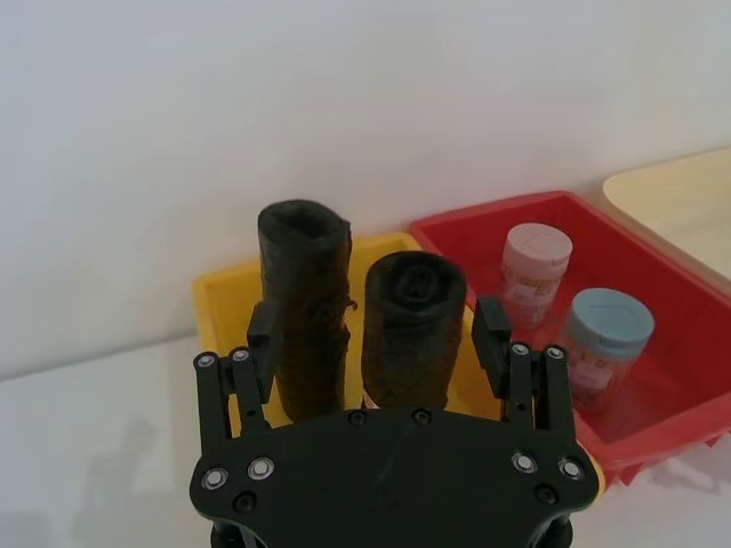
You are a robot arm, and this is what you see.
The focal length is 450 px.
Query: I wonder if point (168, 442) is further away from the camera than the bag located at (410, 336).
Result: Yep
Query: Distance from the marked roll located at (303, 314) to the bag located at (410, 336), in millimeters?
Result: Around 82 millimeters
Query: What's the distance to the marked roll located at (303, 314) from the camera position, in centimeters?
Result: Around 24.7 centimeters
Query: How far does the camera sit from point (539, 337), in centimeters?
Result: Around 40.5 centimeters
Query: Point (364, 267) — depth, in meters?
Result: Around 0.398 meters
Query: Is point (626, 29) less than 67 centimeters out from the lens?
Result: Yep
